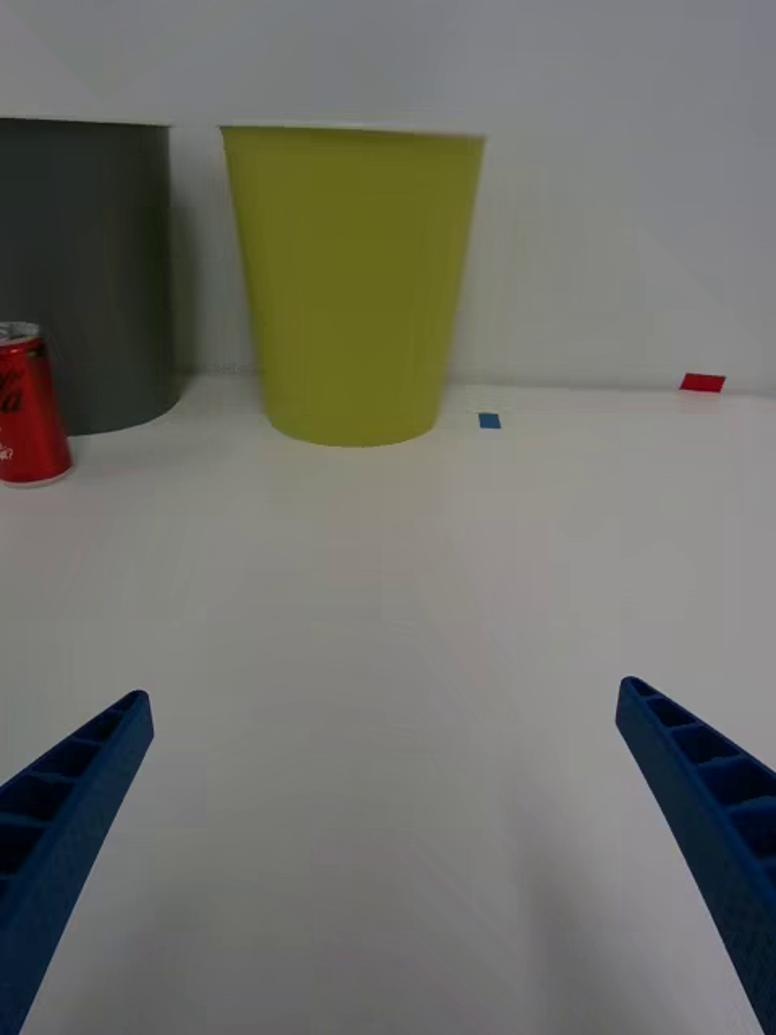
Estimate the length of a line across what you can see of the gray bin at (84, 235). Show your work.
True size ≈ 22.7 cm
Edge pixels: (80, 124), (90, 433)
Size in the image = √((90 - 80)² + (433 - 124)²) = 309 px
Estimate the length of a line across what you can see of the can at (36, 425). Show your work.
True size ≈ 10.7 cm
Edge pixels: (36, 325), (36, 482)
Size in the image = 482 - 325 = 157 px
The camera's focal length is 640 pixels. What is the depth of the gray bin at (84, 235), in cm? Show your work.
Depth = focal length · true size / size in the image = 640 · 22.7 / 309 = 47.0 cm
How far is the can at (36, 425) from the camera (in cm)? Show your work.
Depth = focal length · true size / size in the image = 640 · 10.7 / 157 = 43.6 cm
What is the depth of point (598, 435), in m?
0.564
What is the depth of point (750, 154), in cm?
55.6
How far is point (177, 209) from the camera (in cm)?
59.6
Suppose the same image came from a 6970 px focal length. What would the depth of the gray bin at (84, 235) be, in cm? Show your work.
Depth = focal length · true size / size in the image = 6970 · 22.7 / 309 = 512.0 cm
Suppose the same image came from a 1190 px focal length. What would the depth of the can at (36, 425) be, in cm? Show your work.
Depth = focal length · true size / size in the image = 1190 · 10.7 / 157 = 81.1 cm
